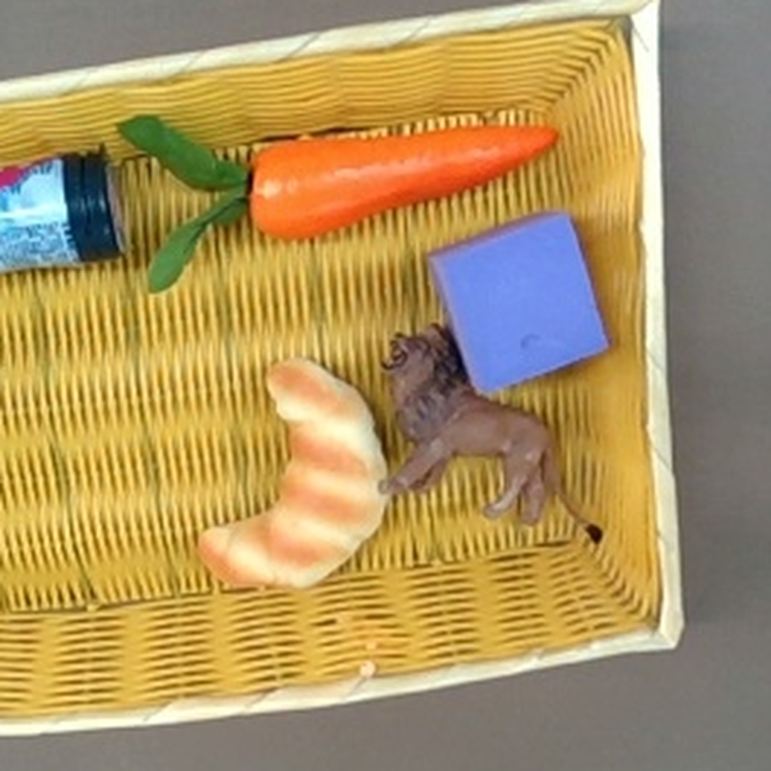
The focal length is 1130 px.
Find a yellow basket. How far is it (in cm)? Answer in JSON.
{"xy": [21, 446], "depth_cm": 55.2}
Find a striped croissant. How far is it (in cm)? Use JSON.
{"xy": [330, 504], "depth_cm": 52.6}
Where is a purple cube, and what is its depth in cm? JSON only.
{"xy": [513, 286], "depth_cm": 48.0}
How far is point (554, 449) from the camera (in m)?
0.54
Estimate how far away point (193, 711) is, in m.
0.53
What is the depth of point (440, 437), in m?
0.52
